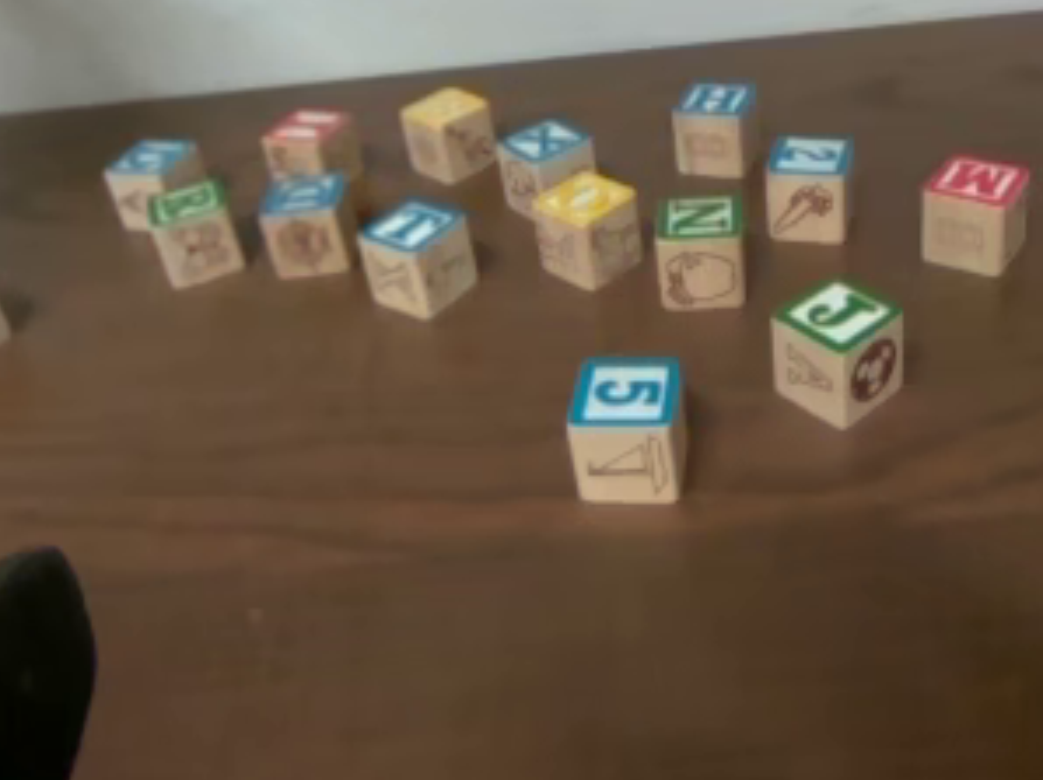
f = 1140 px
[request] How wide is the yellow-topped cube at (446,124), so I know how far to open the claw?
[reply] 0.039 meters
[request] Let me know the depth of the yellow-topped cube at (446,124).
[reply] 0.497 meters
